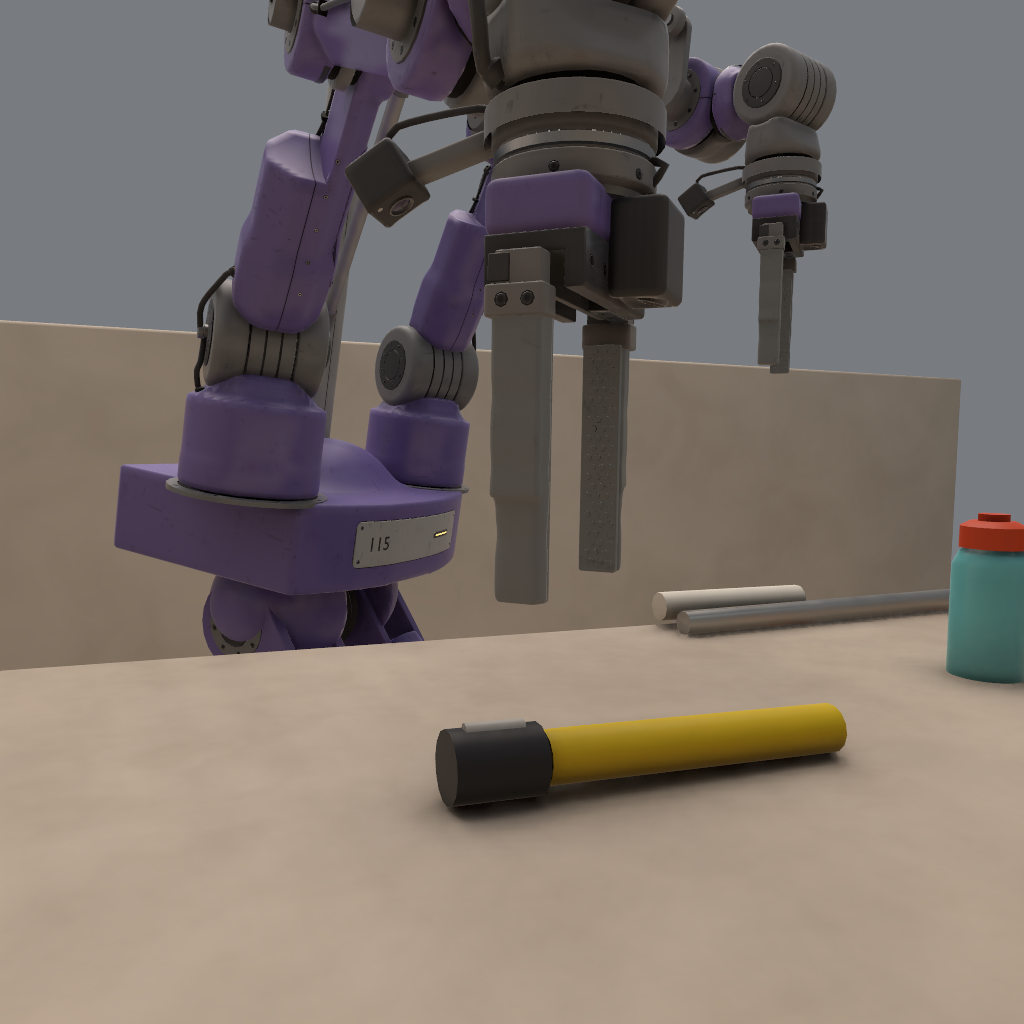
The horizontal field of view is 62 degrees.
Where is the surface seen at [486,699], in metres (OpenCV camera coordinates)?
(-0.013, 0.092, 0.419)

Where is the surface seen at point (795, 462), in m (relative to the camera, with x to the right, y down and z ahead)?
(1.085, -0.189, 3.268)

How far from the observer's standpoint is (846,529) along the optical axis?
338.5 centimetres

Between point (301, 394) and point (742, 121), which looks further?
point (301, 394)

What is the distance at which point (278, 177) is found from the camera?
2.413ft

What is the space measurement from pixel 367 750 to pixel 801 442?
317.0cm

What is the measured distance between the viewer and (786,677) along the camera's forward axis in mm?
470

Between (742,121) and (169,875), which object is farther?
(742,121)

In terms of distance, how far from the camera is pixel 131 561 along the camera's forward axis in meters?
2.433

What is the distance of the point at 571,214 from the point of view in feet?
0.952

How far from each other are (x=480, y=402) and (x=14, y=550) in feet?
4.626

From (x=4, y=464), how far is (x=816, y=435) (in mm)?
2734

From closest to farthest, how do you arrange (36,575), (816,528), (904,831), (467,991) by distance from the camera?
1. (467,991)
2. (904,831)
3. (36,575)
4. (816,528)

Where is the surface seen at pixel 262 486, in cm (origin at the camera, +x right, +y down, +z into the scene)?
(-25.3, -2.6, 86.6)

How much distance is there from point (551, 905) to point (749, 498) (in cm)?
310.2

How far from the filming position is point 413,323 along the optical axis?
3.891ft

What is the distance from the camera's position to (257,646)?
0.992m

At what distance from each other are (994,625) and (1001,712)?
0.220 feet

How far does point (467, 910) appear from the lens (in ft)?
0.749

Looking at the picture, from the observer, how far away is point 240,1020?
0.601 ft

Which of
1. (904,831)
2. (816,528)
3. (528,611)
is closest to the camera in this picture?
(904,831)

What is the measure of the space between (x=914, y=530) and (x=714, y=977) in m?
3.687

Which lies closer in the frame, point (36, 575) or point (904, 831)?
point (904, 831)
